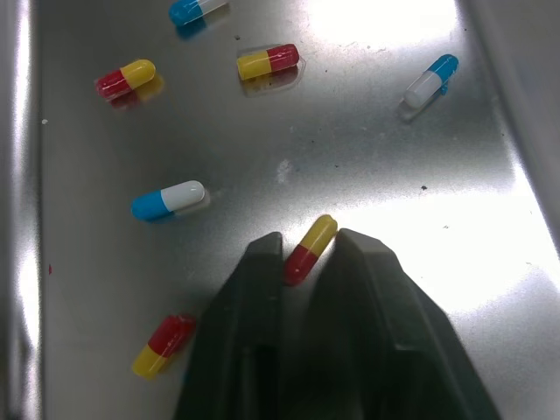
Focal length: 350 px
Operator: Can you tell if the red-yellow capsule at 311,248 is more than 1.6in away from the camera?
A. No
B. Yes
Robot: B
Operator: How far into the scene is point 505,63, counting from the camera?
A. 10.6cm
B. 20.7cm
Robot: A
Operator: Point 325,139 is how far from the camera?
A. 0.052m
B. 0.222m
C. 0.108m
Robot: C
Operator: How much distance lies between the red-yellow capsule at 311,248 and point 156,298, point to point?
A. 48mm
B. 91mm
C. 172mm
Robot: A
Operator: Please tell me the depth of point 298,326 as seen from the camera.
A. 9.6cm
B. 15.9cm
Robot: A
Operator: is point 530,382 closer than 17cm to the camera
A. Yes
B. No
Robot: A
